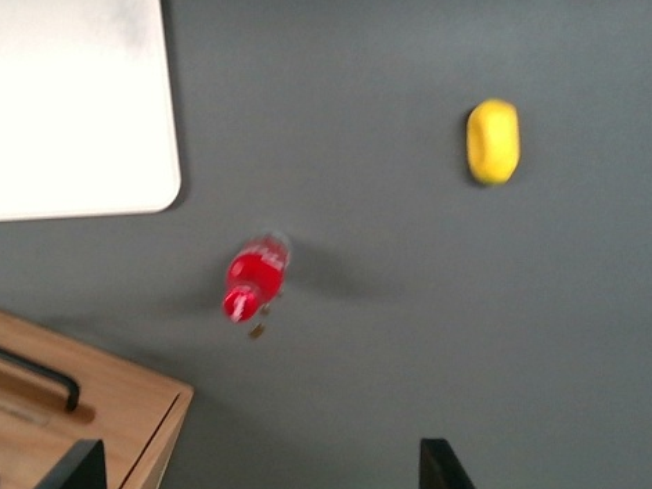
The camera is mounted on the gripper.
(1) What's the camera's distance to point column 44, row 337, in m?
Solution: Around 0.607 m
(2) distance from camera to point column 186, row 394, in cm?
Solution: Around 62.6 cm
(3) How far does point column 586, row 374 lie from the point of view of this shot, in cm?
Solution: Around 63.7 cm
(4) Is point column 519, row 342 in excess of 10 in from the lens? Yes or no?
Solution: Yes
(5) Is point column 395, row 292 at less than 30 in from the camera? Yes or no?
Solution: Yes
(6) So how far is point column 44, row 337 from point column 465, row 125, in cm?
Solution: Around 53.6 cm
